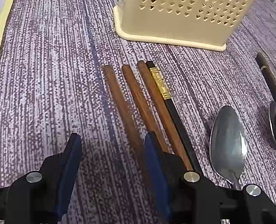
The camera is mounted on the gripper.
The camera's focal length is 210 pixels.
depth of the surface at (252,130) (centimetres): 17.3
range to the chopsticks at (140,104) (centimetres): 15.3
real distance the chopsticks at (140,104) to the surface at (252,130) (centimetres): 10.8
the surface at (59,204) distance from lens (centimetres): 6.4
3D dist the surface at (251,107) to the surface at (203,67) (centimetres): 6.4
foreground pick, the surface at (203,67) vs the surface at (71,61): surface at (71,61)
